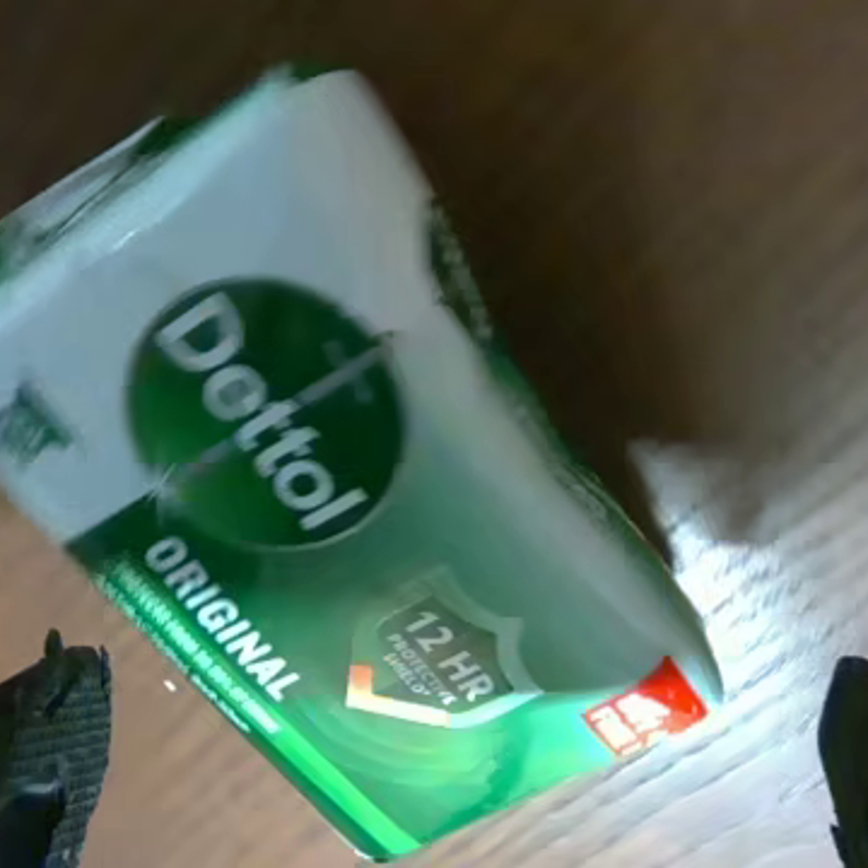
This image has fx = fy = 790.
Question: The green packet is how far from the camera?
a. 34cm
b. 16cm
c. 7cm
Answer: c

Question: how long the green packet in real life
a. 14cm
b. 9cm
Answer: b

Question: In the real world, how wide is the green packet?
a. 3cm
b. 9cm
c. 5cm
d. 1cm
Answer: c

